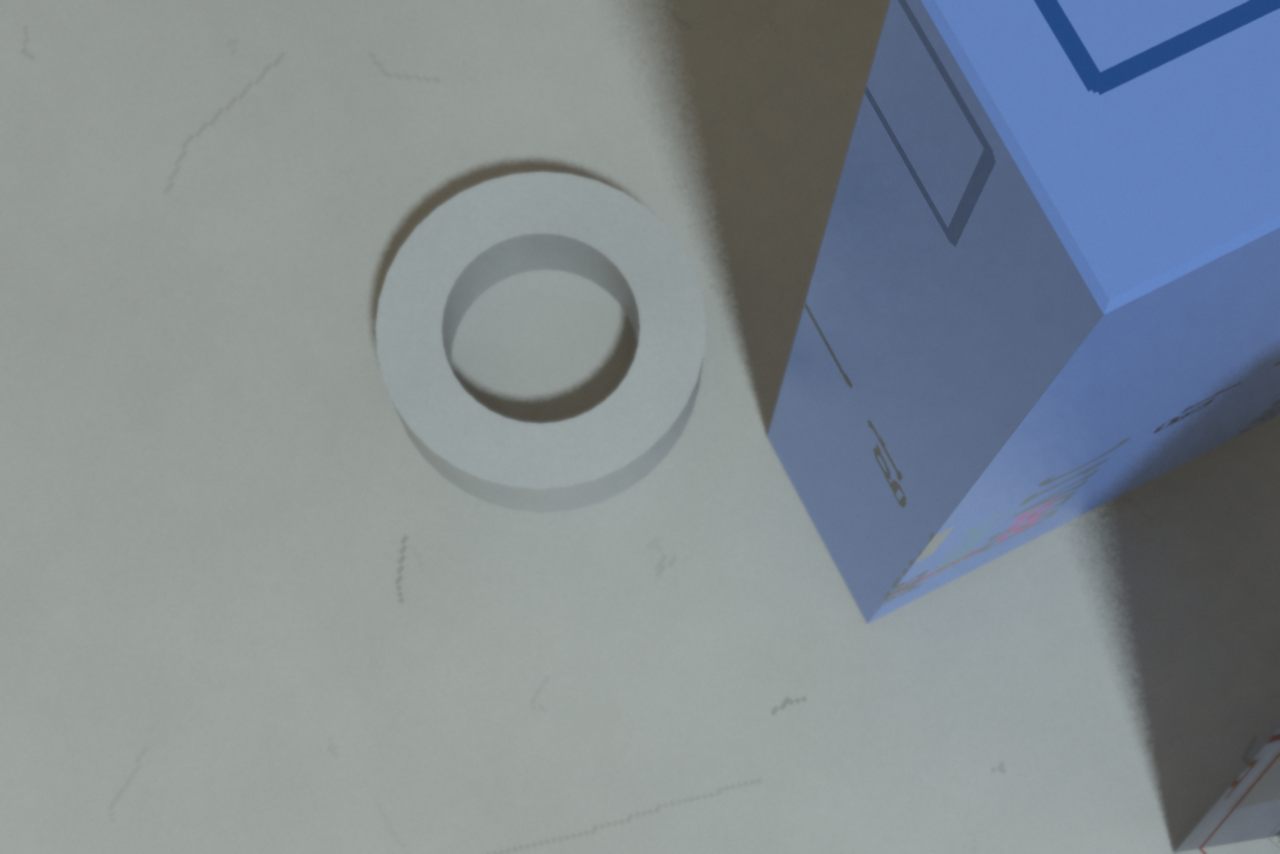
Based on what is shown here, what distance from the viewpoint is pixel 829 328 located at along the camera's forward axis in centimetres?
27.2

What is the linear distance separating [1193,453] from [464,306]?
0.406ft

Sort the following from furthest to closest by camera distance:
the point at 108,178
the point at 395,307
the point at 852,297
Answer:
1. the point at 108,178
2. the point at 395,307
3. the point at 852,297

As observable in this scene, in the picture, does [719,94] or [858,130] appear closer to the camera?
[858,130]

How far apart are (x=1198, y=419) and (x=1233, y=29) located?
0.404 ft

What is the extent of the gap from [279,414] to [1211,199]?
20.9 cm

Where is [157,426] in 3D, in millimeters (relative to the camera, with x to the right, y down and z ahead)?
(-81, 0, 353)

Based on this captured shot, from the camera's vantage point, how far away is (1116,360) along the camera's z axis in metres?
0.203

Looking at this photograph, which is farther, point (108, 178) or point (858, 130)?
point (108, 178)

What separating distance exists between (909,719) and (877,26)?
0.122 meters

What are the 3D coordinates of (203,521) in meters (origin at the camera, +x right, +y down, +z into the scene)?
(-0.073, 0.016, 0.350)

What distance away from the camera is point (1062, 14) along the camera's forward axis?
0.181 m

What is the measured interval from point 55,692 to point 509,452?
0.279ft

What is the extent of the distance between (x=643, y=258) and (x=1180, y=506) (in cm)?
9.9

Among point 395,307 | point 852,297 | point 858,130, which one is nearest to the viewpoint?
point 858,130

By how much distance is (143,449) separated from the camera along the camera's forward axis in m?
0.352

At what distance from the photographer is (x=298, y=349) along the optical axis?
357 mm

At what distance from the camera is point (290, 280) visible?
0.360m

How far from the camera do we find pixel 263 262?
0.360m

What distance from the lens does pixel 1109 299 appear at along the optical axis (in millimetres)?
175

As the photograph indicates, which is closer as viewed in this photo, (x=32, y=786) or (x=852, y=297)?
(x=852, y=297)

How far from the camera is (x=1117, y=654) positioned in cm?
34.5

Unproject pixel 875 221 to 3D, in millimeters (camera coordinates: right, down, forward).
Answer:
(26, -22, 228)
